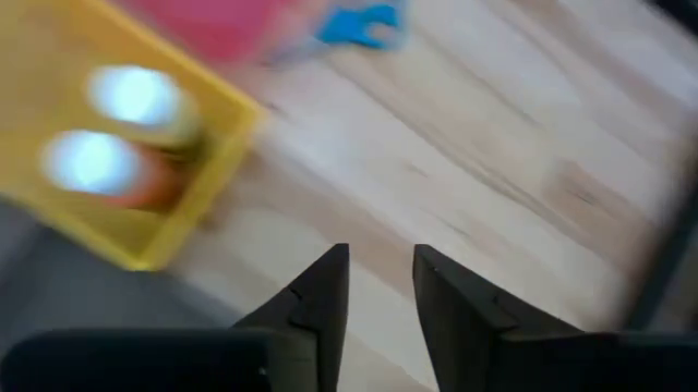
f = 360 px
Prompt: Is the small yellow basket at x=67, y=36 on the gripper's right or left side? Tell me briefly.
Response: Should be left.

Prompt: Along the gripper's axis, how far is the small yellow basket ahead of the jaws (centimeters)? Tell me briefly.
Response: Close to 15.7 cm.

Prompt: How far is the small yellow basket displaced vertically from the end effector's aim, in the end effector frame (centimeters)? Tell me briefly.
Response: Around 7.4 cm up, I think.

